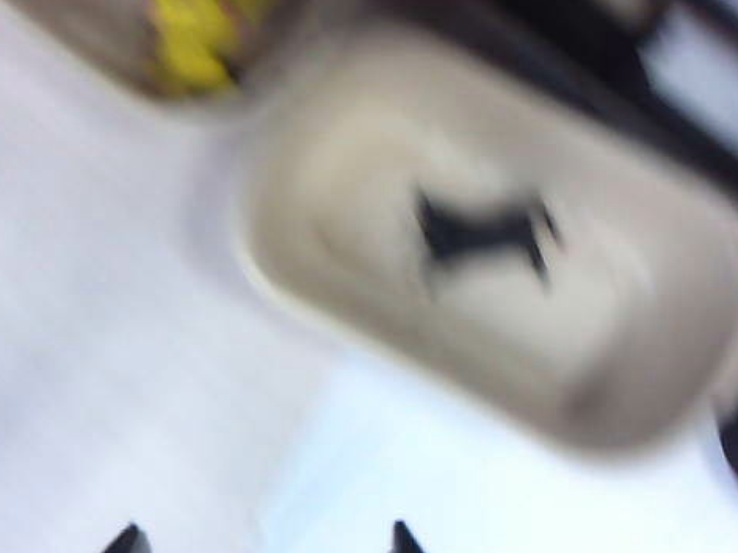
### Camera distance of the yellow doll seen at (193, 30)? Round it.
28 cm.

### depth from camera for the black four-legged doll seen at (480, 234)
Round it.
29 cm.

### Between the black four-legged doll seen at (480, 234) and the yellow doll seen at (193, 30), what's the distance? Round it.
14 cm.

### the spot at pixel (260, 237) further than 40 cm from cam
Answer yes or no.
No.

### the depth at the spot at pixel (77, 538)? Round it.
28 cm.

